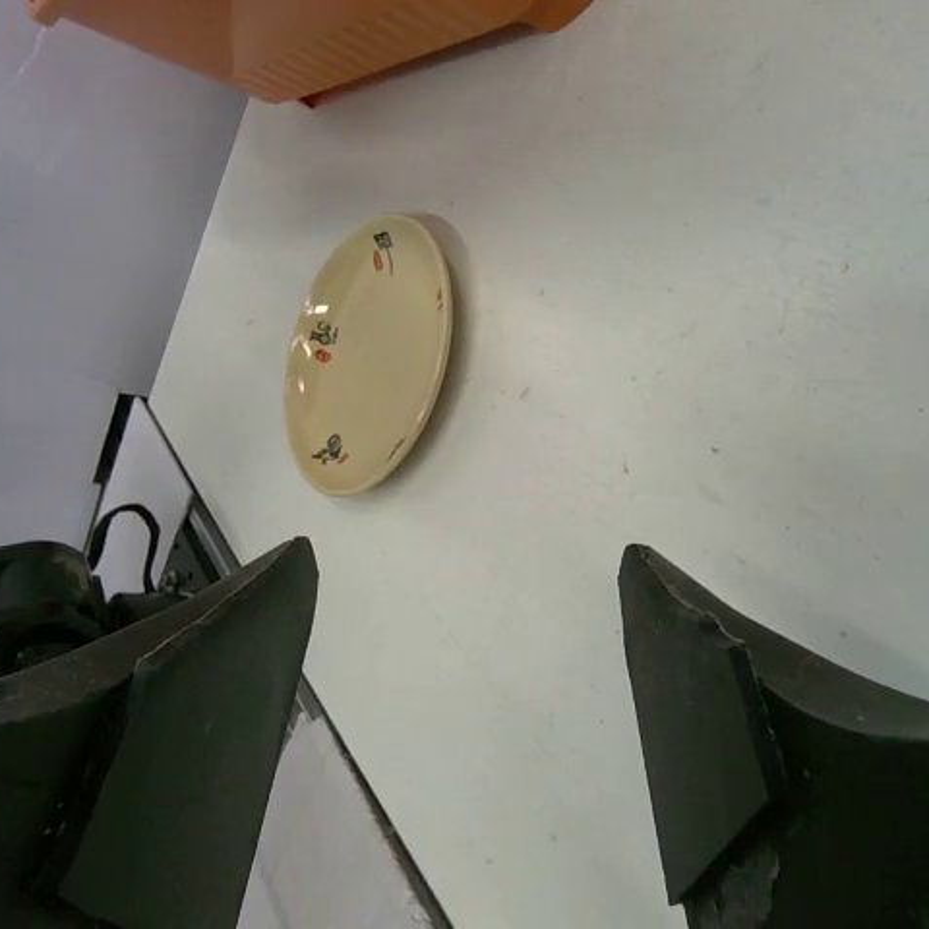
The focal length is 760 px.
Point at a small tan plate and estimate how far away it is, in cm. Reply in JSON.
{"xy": [370, 347], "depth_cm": 41.9}
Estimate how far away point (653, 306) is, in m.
0.28
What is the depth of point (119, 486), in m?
0.72
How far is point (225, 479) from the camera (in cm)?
54.5
